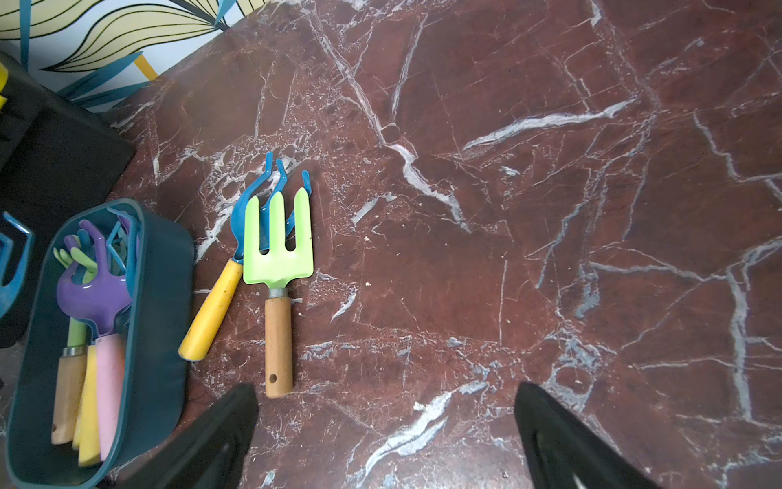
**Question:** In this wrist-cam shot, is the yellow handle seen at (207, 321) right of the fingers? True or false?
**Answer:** false

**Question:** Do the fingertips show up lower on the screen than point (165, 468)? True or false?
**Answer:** false

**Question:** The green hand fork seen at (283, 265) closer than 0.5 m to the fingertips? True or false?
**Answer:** true

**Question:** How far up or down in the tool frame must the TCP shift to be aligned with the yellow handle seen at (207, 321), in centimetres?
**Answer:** down by 10.5 cm

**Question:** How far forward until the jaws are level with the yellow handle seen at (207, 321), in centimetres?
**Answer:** roughly 15.0 cm

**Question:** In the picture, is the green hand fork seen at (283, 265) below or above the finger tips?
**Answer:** above

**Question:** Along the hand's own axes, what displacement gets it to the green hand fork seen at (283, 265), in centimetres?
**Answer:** left by 10.2 cm, down by 5.6 cm, forward by 17.1 cm

